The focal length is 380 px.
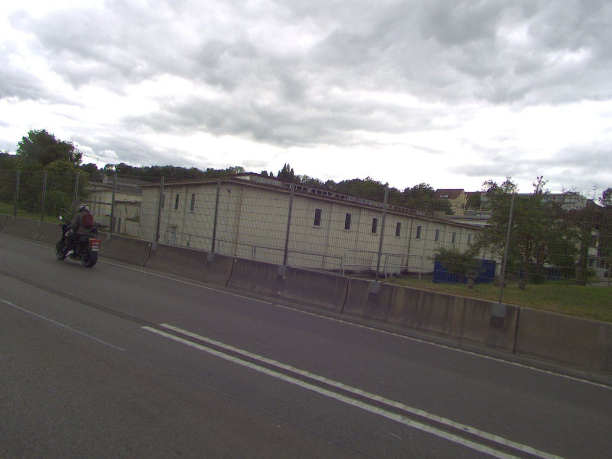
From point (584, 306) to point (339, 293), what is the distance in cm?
874

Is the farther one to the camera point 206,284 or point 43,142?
point 43,142

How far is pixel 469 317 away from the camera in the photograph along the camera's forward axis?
24.9 ft

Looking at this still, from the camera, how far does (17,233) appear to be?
16.6 metres

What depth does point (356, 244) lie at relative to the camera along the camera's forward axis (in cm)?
3510

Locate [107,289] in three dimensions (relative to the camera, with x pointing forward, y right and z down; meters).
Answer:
(7.81, -4.17, 1.21)

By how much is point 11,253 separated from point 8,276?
15.2 feet

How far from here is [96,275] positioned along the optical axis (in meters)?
9.39

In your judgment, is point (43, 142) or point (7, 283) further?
point (43, 142)

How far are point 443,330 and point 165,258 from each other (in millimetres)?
8474

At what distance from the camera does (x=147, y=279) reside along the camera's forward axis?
9953mm

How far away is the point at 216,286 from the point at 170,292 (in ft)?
6.25

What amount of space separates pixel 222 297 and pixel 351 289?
3045 mm

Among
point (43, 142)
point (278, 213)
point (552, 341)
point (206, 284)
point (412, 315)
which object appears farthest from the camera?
point (43, 142)

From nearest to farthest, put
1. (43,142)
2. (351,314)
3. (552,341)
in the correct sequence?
(552,341), (351,314), (43,142)

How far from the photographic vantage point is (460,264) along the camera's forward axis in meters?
27.7

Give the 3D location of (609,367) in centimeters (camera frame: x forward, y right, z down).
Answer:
(640, 511, 224)

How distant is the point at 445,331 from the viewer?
7676mm

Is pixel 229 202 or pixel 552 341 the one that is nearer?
pixel 552 341

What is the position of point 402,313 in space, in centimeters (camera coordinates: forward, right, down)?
(819, 211, 175)

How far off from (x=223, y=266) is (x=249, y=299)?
7.20ft

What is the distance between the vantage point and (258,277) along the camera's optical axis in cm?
1015

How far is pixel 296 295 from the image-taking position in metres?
9.42
